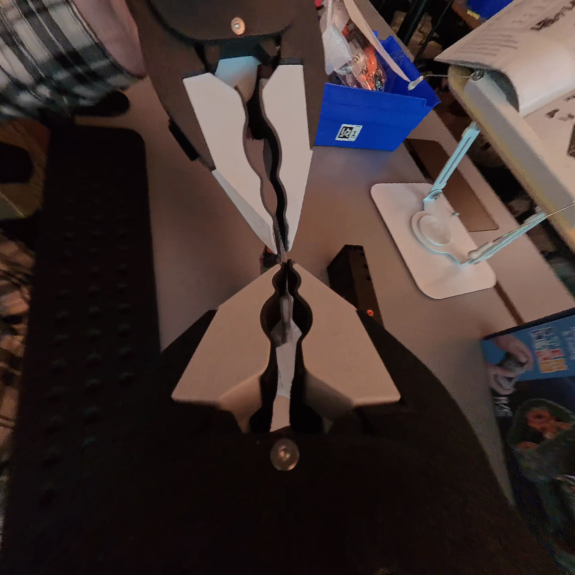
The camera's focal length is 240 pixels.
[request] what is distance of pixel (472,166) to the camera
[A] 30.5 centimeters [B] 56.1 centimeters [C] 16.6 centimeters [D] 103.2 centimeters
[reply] B
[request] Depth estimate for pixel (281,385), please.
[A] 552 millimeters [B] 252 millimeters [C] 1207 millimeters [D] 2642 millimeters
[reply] B
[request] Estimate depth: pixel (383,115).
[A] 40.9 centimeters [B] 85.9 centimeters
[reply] A
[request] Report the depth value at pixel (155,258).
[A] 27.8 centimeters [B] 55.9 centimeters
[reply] A
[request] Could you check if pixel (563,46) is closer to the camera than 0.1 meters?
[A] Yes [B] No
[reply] B
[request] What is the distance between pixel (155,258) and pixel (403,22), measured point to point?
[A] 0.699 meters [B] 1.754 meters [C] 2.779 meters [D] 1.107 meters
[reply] D
